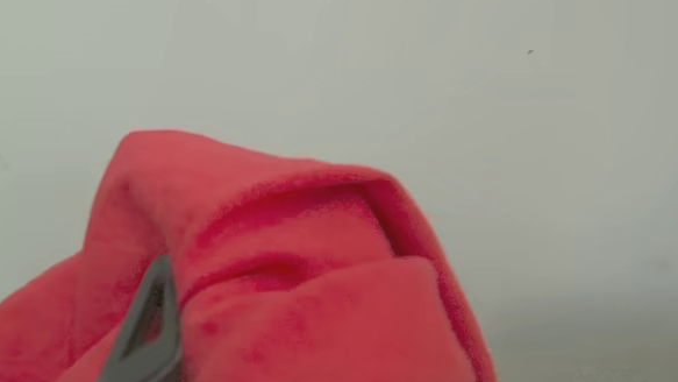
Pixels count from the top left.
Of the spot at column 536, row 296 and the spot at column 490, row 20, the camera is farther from the spot at column 536, row 296.
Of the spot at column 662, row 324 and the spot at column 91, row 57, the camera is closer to the spot at column 91, row 57.
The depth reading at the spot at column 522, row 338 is twenty-nine inches.
